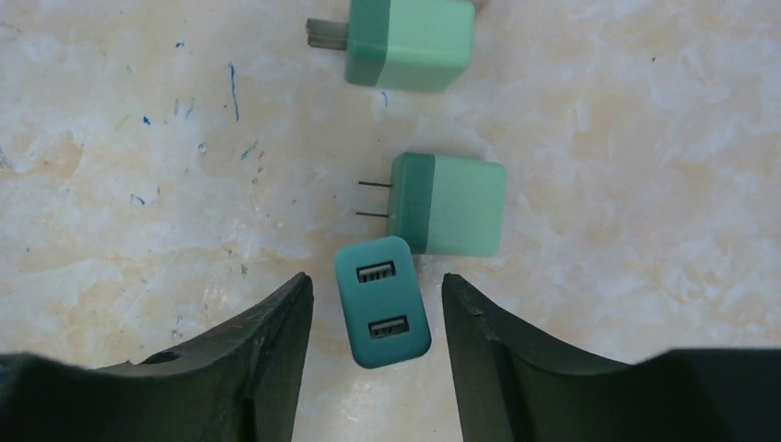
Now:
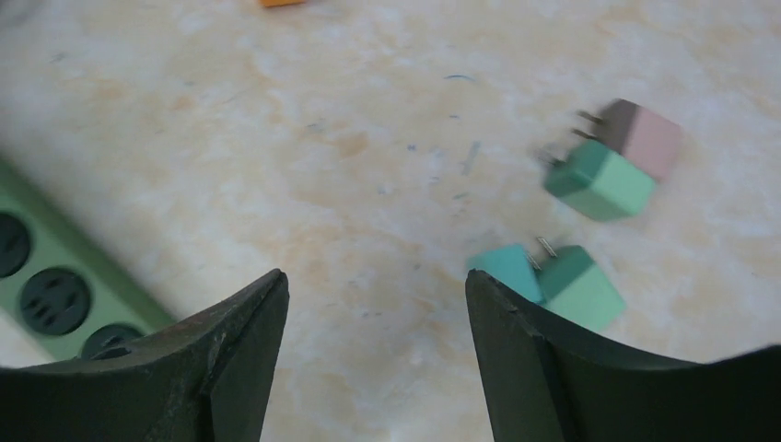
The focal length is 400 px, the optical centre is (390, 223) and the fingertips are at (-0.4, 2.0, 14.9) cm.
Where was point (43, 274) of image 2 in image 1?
out of view
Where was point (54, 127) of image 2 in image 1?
out of view
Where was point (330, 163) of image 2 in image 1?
[50, 197]
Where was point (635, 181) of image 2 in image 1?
[446, 16]
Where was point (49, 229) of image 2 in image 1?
out of view
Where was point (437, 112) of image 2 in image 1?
[152, 50]
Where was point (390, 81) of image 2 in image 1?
[58, 37]
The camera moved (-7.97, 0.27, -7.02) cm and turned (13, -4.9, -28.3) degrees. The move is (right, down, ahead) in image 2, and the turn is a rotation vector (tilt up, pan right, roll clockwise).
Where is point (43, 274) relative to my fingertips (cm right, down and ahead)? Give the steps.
Same point in image 1: out of view, so can't triangulate
Depth by eye ≈ 20.9 cm
Right of the camera ≈ -18.4 cm
Down from the camera ≈ 2.7 cm
Offset = (right, down, depth) - fingertips = (-18.4, 2.7, 20.9) - (-0.4, 2.0, 14.9) = (-18.0, 0.7, 6.0) cm
If I closed now, would that point be between the fingertips? no
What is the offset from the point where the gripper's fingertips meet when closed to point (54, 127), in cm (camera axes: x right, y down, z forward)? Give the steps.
Same point in image 1: out of view, so can't triangulate
Depth by eye ≈ 24.8 cm
Right of the camera ≈ -21.2 cm
Down from the camera ≈ -6.1 cm
Offset = (right, down, depth) - fingertips = (-21.2, -6.1, 24.8) - (-0.4, 2.0, 14.9) = (-20.8, -8.1, 9.9) cm
If I closed now, would that point be between the fingertips? no
